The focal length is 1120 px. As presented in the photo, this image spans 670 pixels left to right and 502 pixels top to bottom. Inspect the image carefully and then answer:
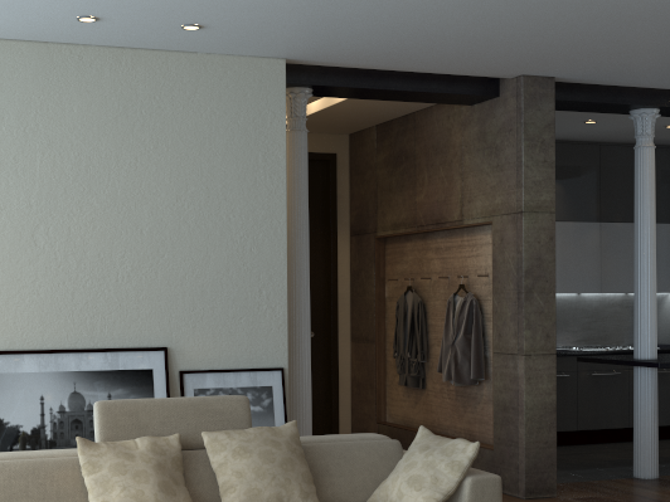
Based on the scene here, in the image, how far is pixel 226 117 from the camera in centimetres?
715

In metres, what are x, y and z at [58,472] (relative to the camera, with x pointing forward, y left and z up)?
(5.06, 1.28, -1.03)

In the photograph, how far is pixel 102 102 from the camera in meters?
6.83

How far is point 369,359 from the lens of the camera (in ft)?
33.6

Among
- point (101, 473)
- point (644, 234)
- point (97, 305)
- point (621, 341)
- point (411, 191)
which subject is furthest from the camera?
point (621, 341)

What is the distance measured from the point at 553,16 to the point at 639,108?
2.80 meters

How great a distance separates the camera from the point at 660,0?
614cm

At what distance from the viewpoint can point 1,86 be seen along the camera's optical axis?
21.6 ft

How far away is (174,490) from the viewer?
507 centimetres

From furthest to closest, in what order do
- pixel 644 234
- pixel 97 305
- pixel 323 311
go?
pixel 323 311 → pixel 644 234 → pixel 97 305

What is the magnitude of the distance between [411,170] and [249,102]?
2.64 metres

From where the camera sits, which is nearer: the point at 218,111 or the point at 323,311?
the point at 218,111

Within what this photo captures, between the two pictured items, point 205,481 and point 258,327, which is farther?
point 258,327

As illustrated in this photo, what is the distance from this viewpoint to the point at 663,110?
29.7 feet

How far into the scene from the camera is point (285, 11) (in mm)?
6163

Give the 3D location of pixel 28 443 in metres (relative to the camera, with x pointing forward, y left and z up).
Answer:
(6.44, 1.81, -1.14)

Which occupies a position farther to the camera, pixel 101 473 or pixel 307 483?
pixel 307 483

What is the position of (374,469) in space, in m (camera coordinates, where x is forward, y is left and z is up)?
(5.66, -0.20, -1.12)

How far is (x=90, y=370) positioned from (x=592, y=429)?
5899 millimetres

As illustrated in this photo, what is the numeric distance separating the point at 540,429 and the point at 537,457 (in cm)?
20

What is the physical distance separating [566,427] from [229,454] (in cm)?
617

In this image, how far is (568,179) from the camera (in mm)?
11401

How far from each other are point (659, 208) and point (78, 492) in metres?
8.30
